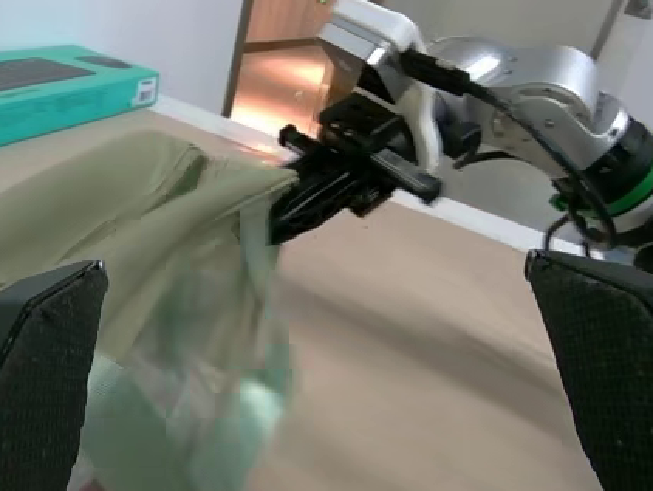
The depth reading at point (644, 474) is 8 cm.
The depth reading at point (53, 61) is 74 cm.
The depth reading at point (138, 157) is 28 cm.
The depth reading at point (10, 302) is 7 cm.
